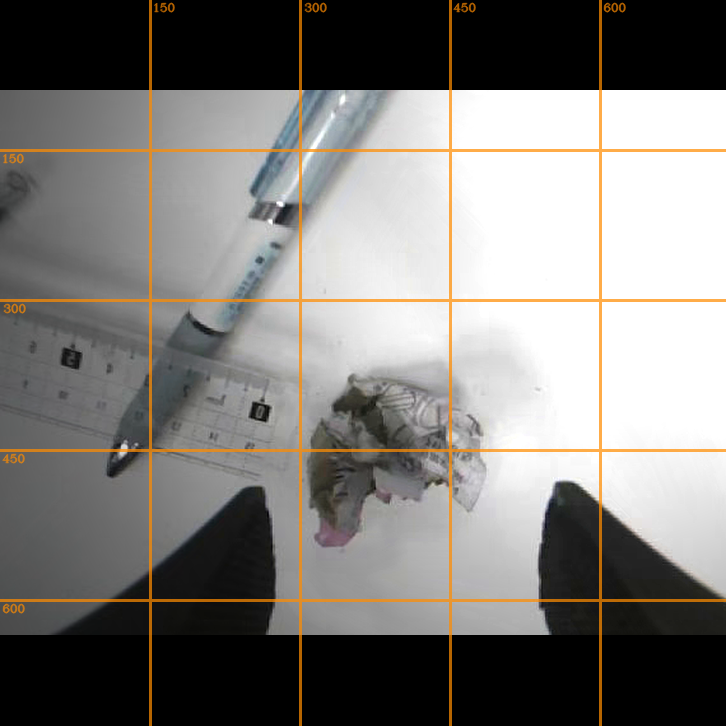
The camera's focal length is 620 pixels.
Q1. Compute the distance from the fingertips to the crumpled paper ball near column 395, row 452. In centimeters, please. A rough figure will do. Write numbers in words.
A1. Five centimetres

